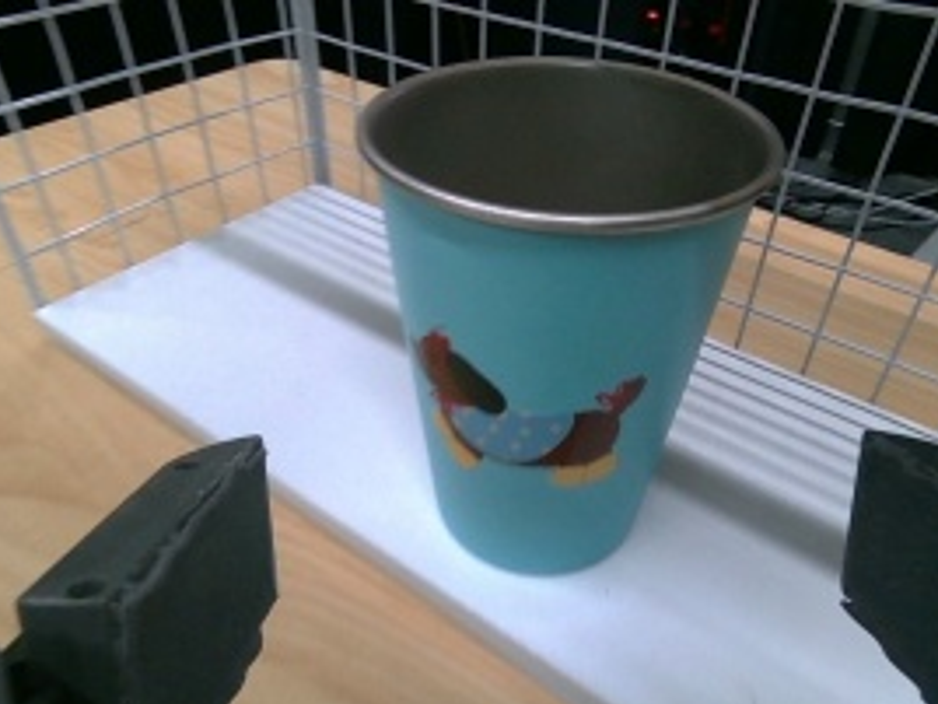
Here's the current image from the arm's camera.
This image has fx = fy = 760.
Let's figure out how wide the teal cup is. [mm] 70 mm.
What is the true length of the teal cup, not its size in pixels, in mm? 112 mm.
